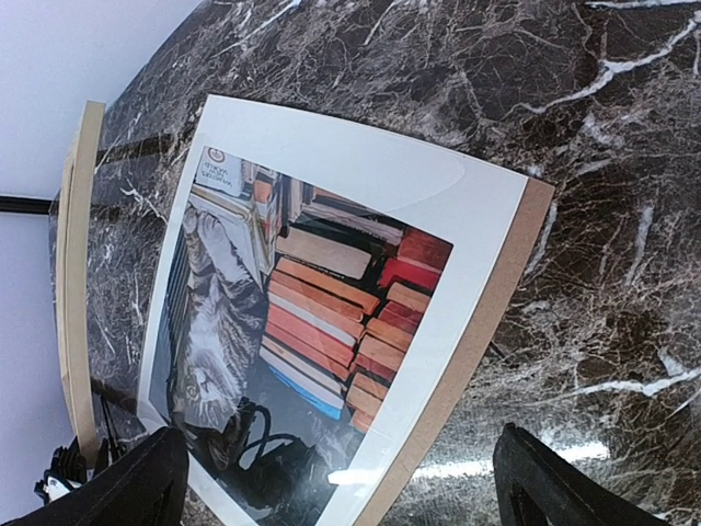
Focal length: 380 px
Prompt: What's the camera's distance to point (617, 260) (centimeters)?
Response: 15.5 cm.

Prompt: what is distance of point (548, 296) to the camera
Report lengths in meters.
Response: 0.176 m.

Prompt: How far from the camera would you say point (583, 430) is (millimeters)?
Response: 160 mm.

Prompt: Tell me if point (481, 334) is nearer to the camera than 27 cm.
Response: Yes.

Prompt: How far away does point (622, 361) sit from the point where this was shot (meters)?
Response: 0.151 m.

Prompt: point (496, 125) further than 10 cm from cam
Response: Yes.

